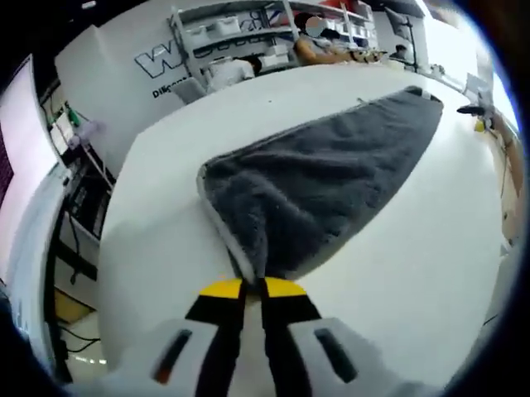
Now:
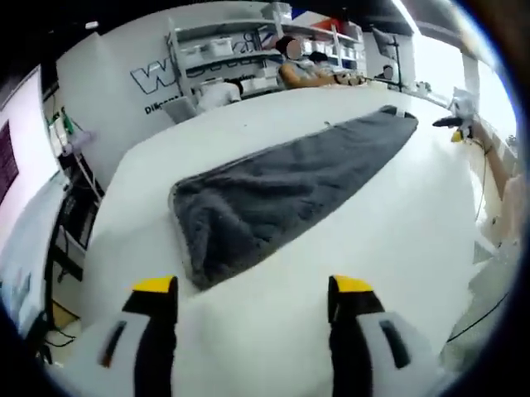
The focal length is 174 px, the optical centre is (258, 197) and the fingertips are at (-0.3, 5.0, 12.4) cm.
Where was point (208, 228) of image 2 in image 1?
[265, 222]
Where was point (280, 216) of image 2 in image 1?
[347, 204]
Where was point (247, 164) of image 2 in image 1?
[287, 140]
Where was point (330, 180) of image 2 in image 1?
[387, 163]
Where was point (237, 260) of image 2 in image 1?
[303, 260]
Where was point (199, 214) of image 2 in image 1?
[248, 205]
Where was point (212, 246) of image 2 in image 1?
[273, 245]
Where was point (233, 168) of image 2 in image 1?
[271, 144]
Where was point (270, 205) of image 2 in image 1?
[332, 191]
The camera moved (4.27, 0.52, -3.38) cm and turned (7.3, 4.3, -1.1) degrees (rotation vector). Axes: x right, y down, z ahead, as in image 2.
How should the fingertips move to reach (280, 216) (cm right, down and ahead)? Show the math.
Match in image 1: (347, 204)
Lens distortion: too large to triangulate
Depth by eye ~ 17.1 cm
Right of the camera = (x - centre x) * depth / focal length = (280 - 258) * 17.1 / 174 = 2.2 cm
Down from the camera = (y - centre y) * depth / focal length = (216 - 197) * 17.1 / 174 = 1.9 cm
From the fingertips = (right, down, depth) - fingertips = (2.2, 1.9, 17.1) - (-0.3, 5.0, 12.4) = (2.5, -3.1, 4.7) cm
If I closed now, would that point be between the fingertips? no
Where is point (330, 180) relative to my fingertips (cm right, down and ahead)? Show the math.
Match in image 1: (387, 163)
Lens distortion: too large to triangulate
Depth by eye ~ 20.3 cm
Right of the camera ~ 9.0 cm
Down from the camera ~ -2.1 cm
From the fingertips = (right, down, depth) - fingertips = (9.0, -2.1, 20.3) - (-0.3, 5.0, 12.4) = (9.3, -7.1, 7.9) cm
If I closed now, would that point be between the fingertips? no
